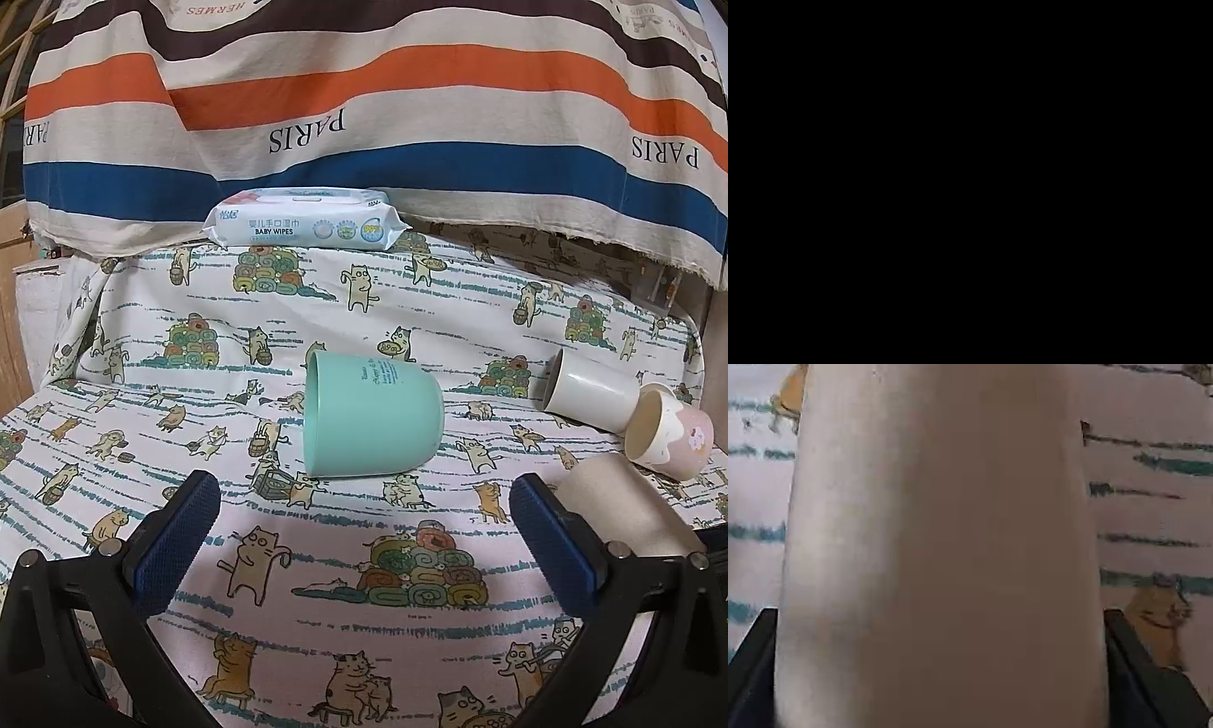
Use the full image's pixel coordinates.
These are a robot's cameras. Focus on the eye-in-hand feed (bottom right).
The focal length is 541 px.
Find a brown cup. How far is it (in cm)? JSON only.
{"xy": [939, 552], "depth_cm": 9.3}
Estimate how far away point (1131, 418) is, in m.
0.183
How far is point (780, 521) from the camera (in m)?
0.179
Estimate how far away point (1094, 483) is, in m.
0.172
